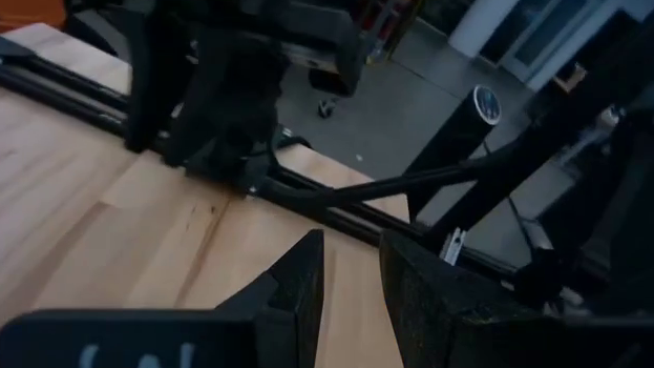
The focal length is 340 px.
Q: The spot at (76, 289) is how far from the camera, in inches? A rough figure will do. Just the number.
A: 13
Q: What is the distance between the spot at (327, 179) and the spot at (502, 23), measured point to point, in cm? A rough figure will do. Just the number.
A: 603
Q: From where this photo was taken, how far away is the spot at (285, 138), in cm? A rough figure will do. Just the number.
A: 68
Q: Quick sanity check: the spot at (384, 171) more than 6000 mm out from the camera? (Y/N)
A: N.
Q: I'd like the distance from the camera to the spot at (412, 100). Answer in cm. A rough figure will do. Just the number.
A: 412
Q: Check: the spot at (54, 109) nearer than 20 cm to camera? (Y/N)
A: N.
